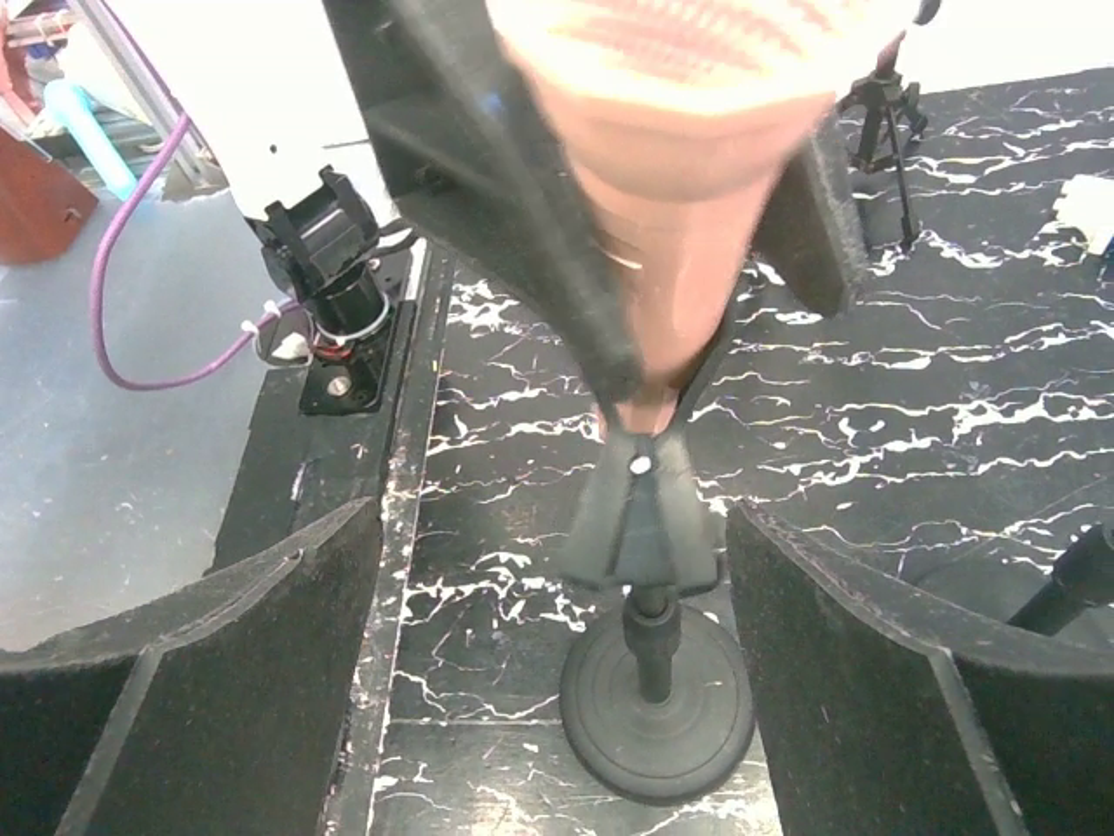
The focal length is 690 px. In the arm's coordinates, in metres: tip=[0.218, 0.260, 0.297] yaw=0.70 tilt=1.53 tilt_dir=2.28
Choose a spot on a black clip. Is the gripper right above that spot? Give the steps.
Black clip: pixel (636, 521)
Spot straight below the gripper: (629, 776)
Error right in the picture ≈ 0.018 m
Error up in the picture ≈ 0.006 m
Picture right, in the arm's axes = (cos(yaw), sin(yaw)) = (cos(0.70), sin(0.70)) = (0.765, 0.644)
Picture up, in the arm's axes = (-sin(yaw), cos(yaw)) = (-0.644, 0.765)
Move = error right × picture right + error up × picture up = 0.018 × (0.765, 0.644) + 0.006 × (-0.644, 0.765) = (0.010, 0.016) m
New position = tip + move = (0.218, 0.260) + (0.010, 0.016) = (0.228, 0.276) m
Distance to move = √(0.010² + 0.016²) = 0.019 m
Lined up (within 0.02 m)? 0.019 < 0.02, so yes
